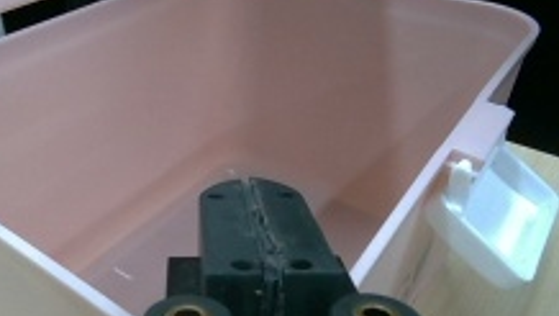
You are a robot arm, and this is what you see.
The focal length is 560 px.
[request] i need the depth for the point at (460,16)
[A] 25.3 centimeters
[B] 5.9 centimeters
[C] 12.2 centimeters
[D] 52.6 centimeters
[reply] [A] 25.3 centimeters
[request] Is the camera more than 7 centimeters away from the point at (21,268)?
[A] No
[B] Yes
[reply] [B] Yes
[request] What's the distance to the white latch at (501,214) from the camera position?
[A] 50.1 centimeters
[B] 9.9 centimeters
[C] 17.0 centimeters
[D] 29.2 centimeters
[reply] [C] 17.0 centimeters
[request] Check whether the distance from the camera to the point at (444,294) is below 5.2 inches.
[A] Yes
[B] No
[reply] [B] No
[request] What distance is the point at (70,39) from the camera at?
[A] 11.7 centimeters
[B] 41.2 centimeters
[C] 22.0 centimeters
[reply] [C] 22.0 centimeters
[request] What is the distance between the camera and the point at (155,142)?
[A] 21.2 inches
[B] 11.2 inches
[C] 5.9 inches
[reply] [B] 11.2 inches
